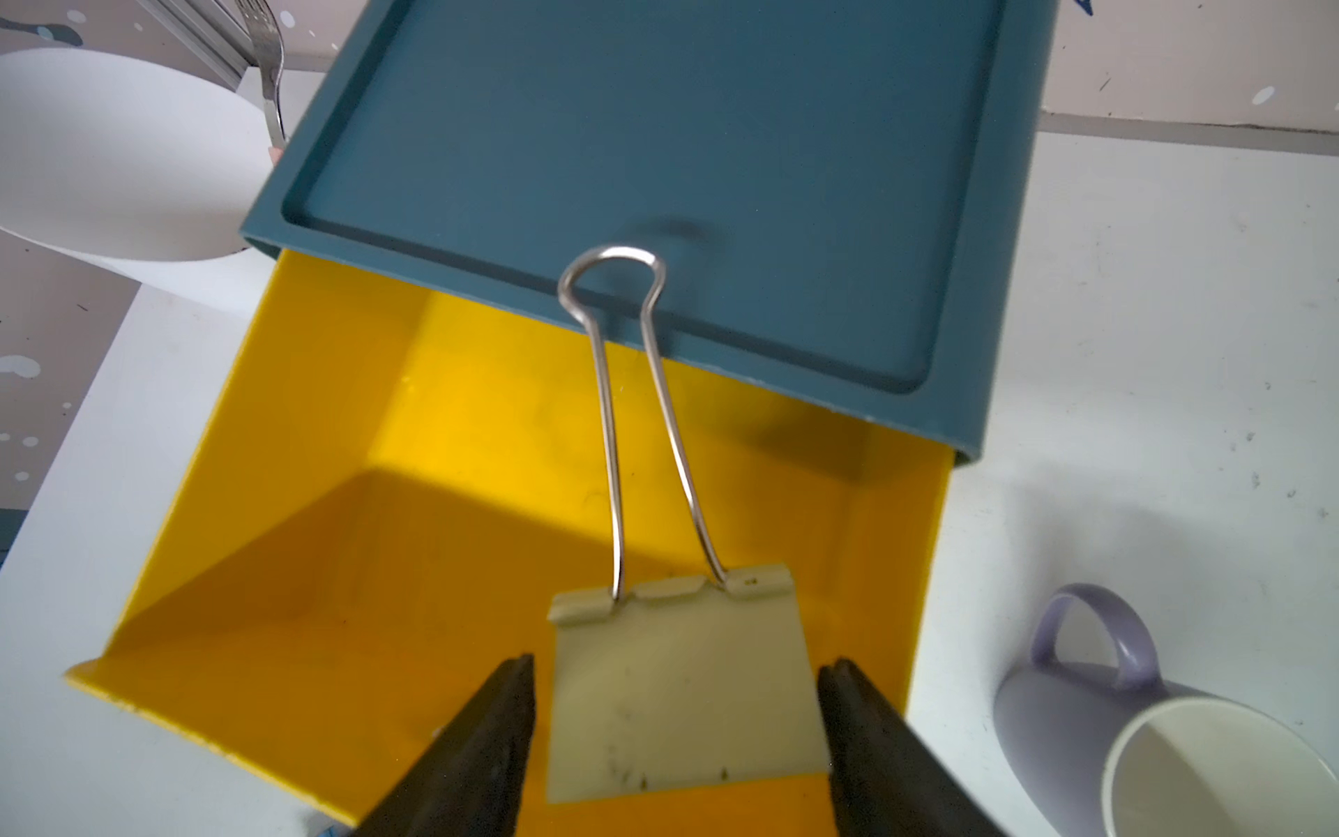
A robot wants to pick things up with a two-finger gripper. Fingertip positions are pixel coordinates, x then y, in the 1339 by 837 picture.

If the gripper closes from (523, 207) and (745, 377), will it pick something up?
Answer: Yes

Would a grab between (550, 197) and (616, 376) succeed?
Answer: Yes

